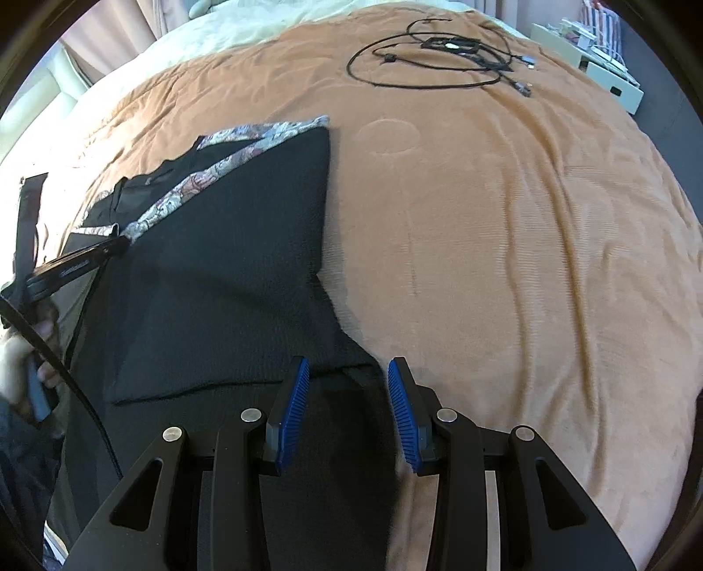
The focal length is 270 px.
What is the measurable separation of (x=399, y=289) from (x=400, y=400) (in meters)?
0.072

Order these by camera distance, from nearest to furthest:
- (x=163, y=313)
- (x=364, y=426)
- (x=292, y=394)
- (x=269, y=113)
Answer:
(x=292, y=394) → (x=364, y=426) → (x=163, y=313) → (x=269, y=113)

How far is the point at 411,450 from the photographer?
0.070 metres

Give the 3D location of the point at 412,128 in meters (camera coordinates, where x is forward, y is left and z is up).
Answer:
(0.187, -0.052, 0.133)

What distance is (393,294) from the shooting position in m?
0.149

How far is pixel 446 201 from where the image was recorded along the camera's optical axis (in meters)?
0.161

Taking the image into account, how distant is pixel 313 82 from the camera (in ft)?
0.798

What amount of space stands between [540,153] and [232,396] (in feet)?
0.886

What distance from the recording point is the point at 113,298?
18.4 cm

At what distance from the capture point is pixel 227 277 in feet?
0.522

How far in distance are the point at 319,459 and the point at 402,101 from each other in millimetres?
274

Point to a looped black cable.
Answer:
[440, 57]

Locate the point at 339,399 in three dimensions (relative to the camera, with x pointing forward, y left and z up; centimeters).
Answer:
(12.6, 0.4, -5.0)

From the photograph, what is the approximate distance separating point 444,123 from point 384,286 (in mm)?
148

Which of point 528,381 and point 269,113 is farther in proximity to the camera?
point 269,113

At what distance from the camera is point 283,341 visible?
0.464 ft

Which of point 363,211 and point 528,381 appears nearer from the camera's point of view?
point 528,381

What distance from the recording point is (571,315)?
0.376 feet
